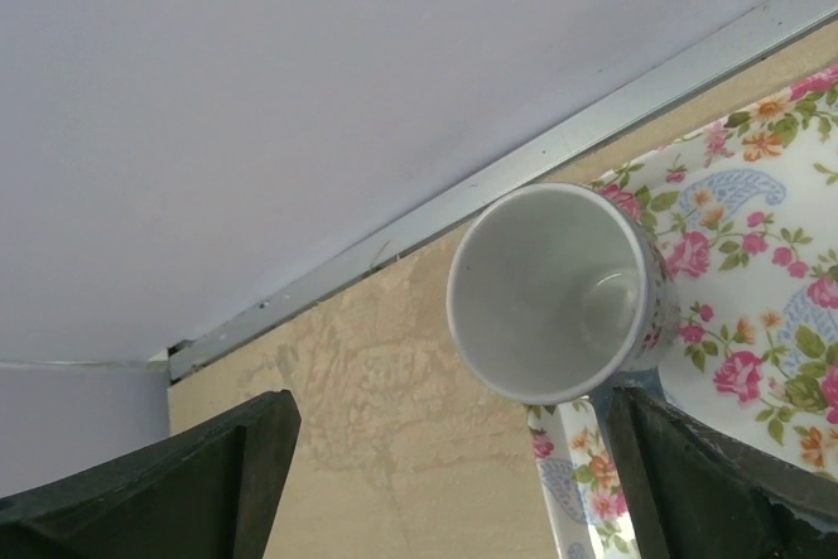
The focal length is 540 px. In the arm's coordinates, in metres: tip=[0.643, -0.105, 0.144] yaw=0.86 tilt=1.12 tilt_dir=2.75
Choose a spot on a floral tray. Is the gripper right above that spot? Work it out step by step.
Floral tray: at (822, 208)
Going straight down, the gripper lands at: (499, 401)
Offset right in the picture ≈ 0.091 m
Offset up in the picture ≈ 0.072 m
Picture right, in the arm's axes = (cos(yaw), sin(yaw)) = (cos(0.86), sin(0.86)) = (0.652, 0.758)
Picture up, in the arm's axes = (-sin(yaw), cos(yaw)) = (-0.758, 0.652)
Move = offset right × picture right + offset up × picture up = 0.091 × (0.652, 0.758) + 0.072 × (-0.758, 0.652) = (0.005, 0.116) m
New position = tip + move = (0.643, -0.105) + (0.005, 0.116) = (0.648, 0.011) m
Length of the move = √(0.005² + 0.116²) = 0.116 m
Lined up (within 0.02 m)? 0.116 ≥ 0.02, so no
